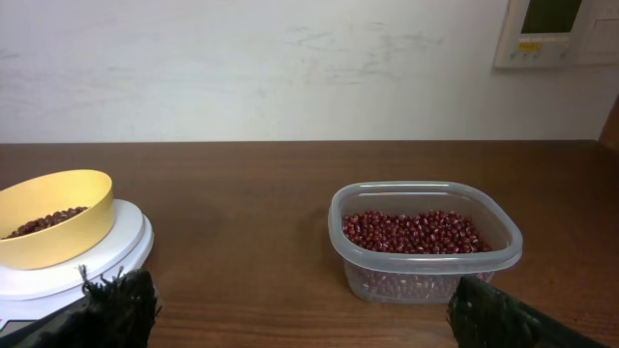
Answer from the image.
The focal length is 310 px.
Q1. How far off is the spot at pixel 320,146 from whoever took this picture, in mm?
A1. The spot at pixel 320,146 sits about 604 millimetres away.

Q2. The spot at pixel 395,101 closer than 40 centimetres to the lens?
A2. no

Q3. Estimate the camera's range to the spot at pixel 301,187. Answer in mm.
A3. The camera is 477 millimetres from the spot at pixel 301,187.

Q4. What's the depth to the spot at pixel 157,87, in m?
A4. I'd estimate 0.584 metres.

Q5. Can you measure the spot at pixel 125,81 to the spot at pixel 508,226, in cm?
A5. Approximately 63.7 centimetres.

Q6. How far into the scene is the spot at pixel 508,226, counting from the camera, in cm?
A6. Looks like 27.2 centimetres.

